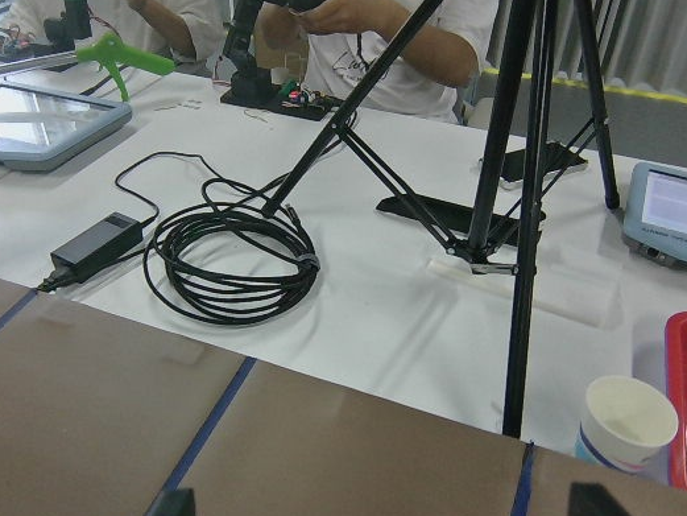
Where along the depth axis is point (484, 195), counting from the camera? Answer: Approx. 27 inches.
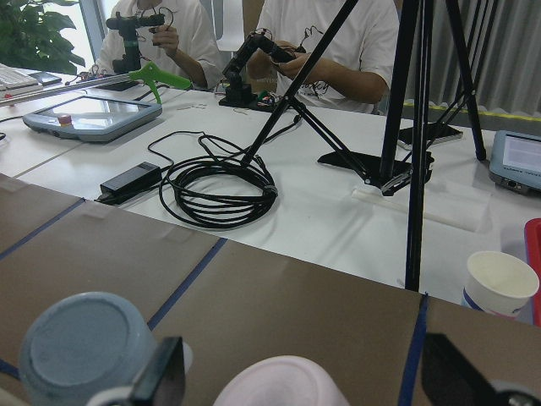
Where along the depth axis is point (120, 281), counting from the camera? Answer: Approx. 17 inches.
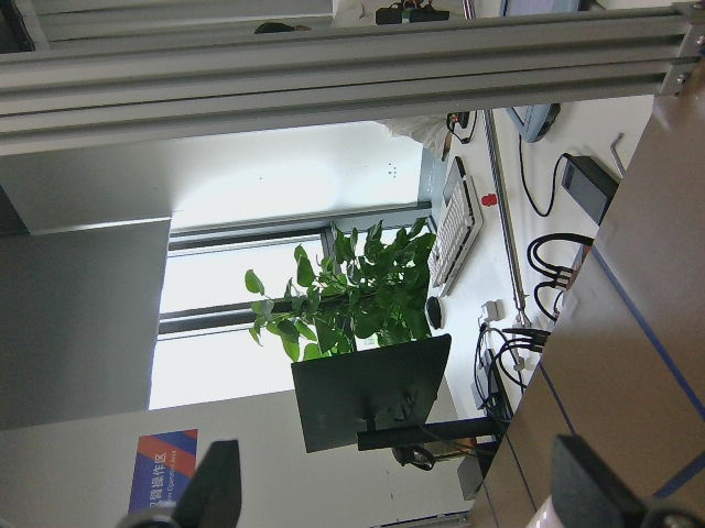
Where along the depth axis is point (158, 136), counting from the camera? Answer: Approx. 15 inches.
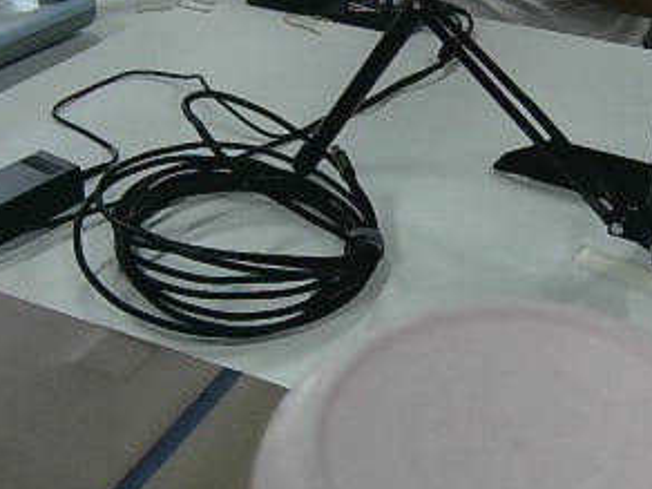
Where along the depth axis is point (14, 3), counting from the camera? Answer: Approx. 42 inches.
